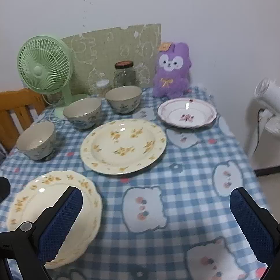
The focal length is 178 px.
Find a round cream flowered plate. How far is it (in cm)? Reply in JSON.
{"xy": [124, 145], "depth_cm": 44.7}
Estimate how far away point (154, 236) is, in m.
0.263
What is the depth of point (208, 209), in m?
0.296
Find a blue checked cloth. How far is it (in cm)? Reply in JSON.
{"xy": [186, 165], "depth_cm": 38.3}
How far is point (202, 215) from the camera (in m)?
0.288
